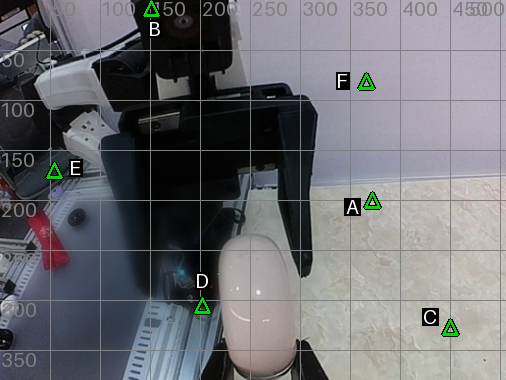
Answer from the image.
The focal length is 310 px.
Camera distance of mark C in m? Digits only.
0.324
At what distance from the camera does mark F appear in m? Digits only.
0.472
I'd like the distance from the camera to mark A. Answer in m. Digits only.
0.523
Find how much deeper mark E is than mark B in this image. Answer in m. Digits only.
1.523
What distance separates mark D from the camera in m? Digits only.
0.430
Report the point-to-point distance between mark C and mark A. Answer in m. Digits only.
0.263
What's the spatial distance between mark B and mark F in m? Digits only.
0.457
